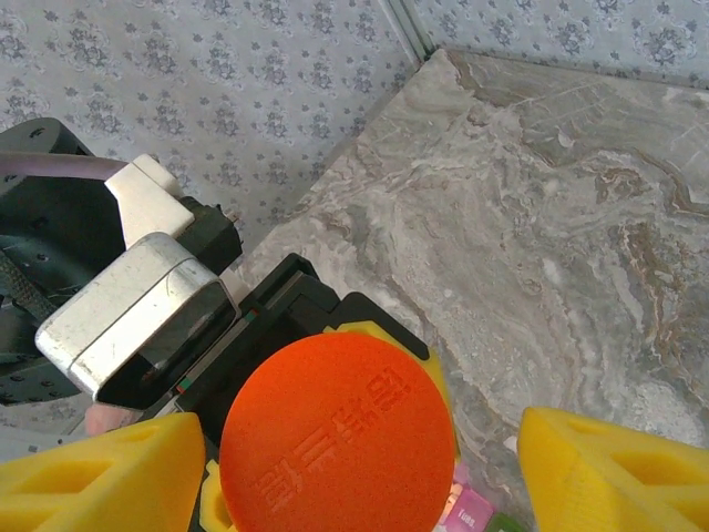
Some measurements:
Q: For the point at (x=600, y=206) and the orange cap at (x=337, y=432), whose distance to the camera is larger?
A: point at (x=600, y=206)
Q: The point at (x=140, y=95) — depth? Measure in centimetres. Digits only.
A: 61.6
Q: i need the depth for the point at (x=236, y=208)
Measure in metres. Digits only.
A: 0.776
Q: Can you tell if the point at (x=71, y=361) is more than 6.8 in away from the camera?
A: no
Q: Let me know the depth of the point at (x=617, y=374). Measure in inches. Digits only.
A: 14.7
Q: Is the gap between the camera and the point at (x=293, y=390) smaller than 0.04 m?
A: no
